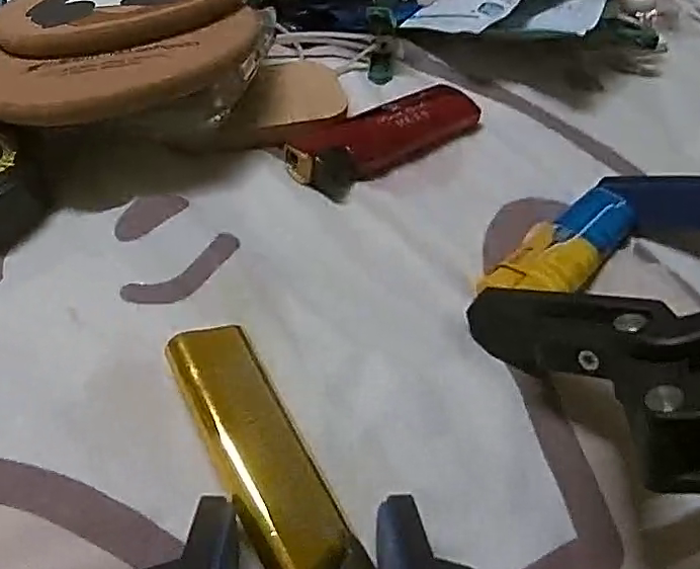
> distance from camera to the patterned bedspread @ 3,312?
14.8 centimeters
> What's the range from the camera to point 390,355?
15.1 centimeters
> Give an estimate of the distance between the patterned bedspread @ 3,312 and point 555,57.
26.2 centimeters
> nearer the camera? point 555,57 or point 148,61
point 148,61
> Point 308,417 nearer to the lens than point 60,56?
yes
> What's the depth to point 484,532?
12.2 centimeters
> So how far is point 484,532 from point 60,56?
18.0 centimeters
